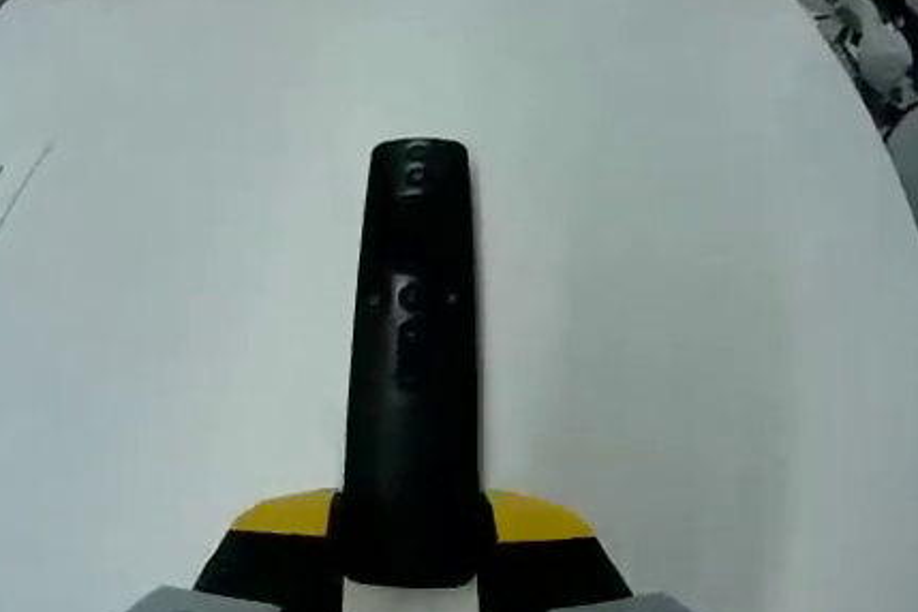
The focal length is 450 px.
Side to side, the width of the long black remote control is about 35 millimetres.
